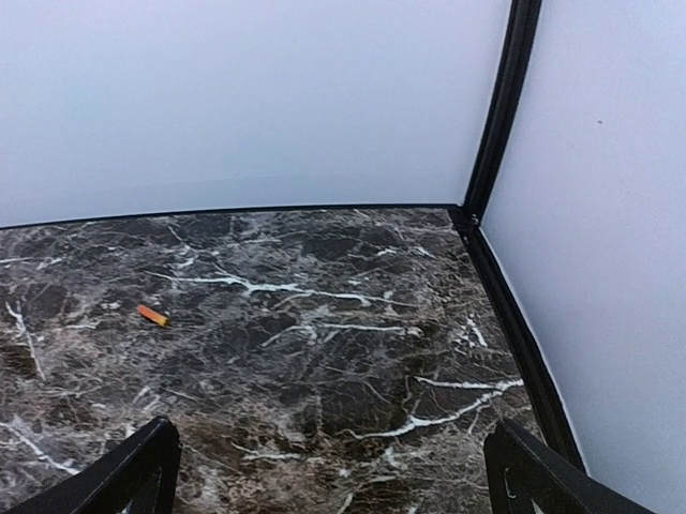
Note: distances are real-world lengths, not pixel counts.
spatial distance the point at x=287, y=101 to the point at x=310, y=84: 3.7 cm
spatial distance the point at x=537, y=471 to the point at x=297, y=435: 26.4 cm
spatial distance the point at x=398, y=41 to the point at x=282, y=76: 15.4 cm
